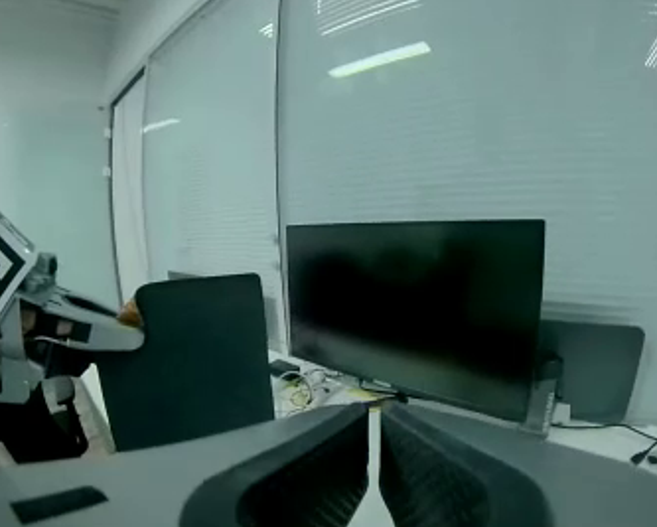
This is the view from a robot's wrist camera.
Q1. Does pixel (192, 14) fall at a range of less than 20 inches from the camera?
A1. no

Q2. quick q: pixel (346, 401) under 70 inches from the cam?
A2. yes

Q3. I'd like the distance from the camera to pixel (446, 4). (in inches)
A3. The camera is 23.5 inches from pixel (446, 4).

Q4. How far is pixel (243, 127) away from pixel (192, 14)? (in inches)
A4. Roughly 38.5 inches in a straight line.

